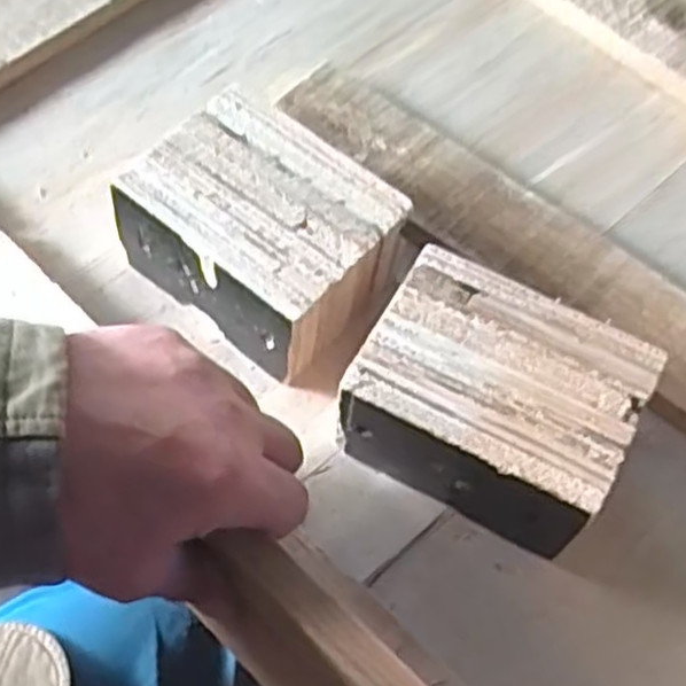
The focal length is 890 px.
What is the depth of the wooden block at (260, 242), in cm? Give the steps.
Opposite edges: (125, 169), (337, 386)
Physical span: about 15.7 cm
Span in pixels = sqrt((337 - 125)^2 + (386 - 169)^2) = 303 px
Distance = focal length * physical span / span in pixels = 890 * 15.7 / 303 = 46.1 cm
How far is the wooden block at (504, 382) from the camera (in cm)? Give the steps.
Opposite edges: (366, 336), (621, 464)
Physical span: about 13.4 cm
Span in pixels = sqrt((621 - 366)^2 + (464 - 336)^2) = 285 px
Distance = focal length * physical span / span in pixels = 890 * 13.4 / 285 = 41.8 cm
